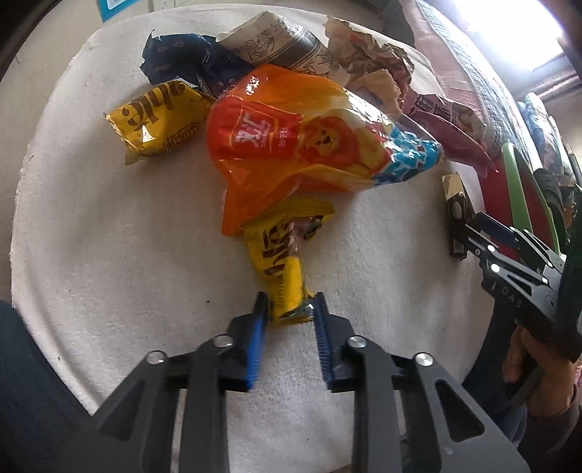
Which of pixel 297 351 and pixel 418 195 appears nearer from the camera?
pixel 297 351

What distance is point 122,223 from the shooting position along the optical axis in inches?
4.21

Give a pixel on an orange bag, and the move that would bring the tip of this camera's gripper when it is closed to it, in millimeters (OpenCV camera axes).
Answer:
(301, 145), offset (5, -85, -27)

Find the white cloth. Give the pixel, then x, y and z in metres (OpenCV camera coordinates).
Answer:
[108, 254], at (-0.111, 0.006, 0.102)

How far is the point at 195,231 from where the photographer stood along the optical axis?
0.121 metres

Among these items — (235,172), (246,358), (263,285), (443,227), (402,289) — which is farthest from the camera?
(443,227)

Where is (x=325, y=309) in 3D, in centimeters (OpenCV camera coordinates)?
(1.6, 3.0, 10.1)

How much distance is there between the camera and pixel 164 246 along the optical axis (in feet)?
0.376

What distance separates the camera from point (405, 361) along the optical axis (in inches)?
2.75

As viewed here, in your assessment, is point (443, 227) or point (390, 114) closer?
point (390, 114)

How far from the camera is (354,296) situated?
14.7 cm

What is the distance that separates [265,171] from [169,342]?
11.1 cm

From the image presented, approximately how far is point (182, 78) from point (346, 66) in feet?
0.411

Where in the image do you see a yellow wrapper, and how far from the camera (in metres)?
[282, 262], 0.118 metres

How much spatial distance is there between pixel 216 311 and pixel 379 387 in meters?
0.097

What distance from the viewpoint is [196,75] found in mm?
111

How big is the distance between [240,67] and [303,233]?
11.8cm

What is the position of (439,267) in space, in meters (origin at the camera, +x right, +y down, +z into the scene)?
(0.141, 0.021, 0.179)

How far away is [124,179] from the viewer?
109 millimetres

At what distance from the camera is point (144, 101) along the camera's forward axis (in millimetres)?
81
